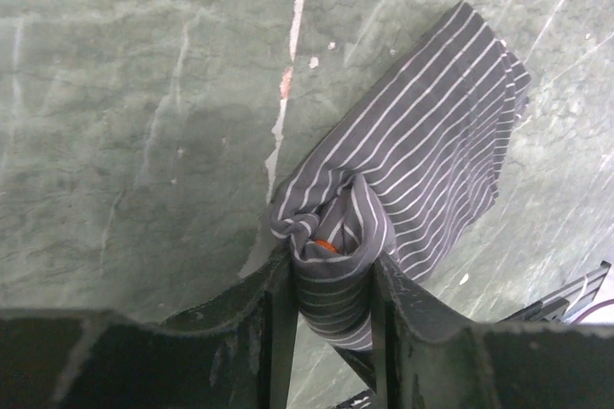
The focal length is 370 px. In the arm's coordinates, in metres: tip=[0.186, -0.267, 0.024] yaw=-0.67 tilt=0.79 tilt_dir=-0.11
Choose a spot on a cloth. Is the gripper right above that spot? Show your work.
Cloth: at (390, 187)
Spot straight below the gripper: (316, 235)
Gap right in the image: about 0.027 m
Gap up in the image: about 0.021 m
Image right, in the arm's axes = (cos(yaw), sin(yaw)) = (cos(-0.67), sin(-0.67)) = (0.784, -0.621)
Image up, in the arm's axes = (-sin(yaw), cos(yaw)) = (0.621, 0.784)
Move = gap right * image right + gap up * image up = 0.027 * (0.784, -0.621) + 0.021 * (0.621, 0.784) = (0.034, 0.000) m
New position = tip + move = (0.186, -0.267) + (0.034, 0.000) = (0.220, -0.267) m
Distance to move = sqrt(0.034^2 + 0.000^2) = 0.034 m
Lined up (within 0.02 m)? 0.034 >= 0.02, so no
